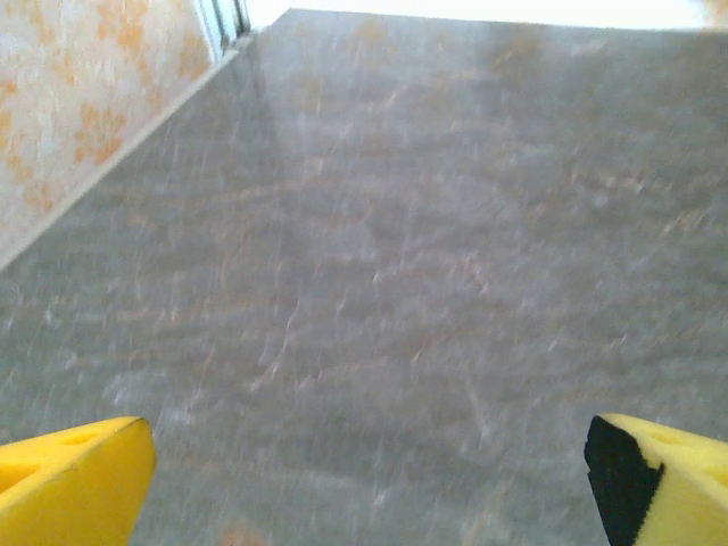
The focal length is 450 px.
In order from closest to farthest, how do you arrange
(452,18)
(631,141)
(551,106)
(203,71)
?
1. (631,141)
2. (551,106)
3. (452,18)
4. (203,71)

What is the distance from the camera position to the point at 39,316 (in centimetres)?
19.9

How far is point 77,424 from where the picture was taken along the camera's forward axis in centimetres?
16.4

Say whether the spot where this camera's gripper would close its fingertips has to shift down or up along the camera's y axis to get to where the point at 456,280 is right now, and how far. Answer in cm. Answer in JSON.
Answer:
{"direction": "up", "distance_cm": 3.2}

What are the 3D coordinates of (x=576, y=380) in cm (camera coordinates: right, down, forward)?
(8.1, 4.0, 16.6)

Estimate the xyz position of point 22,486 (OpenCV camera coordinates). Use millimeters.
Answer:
(-50, 31, 66)

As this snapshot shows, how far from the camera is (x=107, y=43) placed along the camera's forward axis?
34.2 centimetres

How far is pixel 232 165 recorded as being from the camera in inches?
10.49

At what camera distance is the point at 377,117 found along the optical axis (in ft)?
0.96

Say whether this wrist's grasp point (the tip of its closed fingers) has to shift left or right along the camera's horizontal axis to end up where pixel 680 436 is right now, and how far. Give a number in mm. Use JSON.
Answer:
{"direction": "right", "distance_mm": 55}

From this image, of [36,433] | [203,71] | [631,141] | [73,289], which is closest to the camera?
[36,433]

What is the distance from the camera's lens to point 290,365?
0.18 meters

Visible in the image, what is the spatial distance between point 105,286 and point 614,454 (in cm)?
21.1

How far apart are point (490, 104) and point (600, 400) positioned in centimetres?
21.1

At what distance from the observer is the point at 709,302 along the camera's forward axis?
0.19m

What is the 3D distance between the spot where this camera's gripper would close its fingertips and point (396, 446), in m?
0.07

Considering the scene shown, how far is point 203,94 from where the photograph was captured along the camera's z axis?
327mm

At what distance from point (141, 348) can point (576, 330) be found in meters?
0.18

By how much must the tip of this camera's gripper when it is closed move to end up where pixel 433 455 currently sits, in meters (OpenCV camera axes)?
(0.024, 0.027, 0.058)

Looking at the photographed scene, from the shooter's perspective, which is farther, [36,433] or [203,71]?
[203,71]

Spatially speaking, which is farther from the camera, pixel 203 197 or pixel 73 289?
pixel 203 197

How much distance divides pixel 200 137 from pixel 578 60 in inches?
11.02

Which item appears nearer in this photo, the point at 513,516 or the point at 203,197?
the point at 513,516

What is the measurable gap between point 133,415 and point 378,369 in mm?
93

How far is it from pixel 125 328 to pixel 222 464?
7.9cm

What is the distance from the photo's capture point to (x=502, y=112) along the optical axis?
0.29m

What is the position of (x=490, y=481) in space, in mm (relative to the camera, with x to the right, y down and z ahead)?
(43, 68, 145)
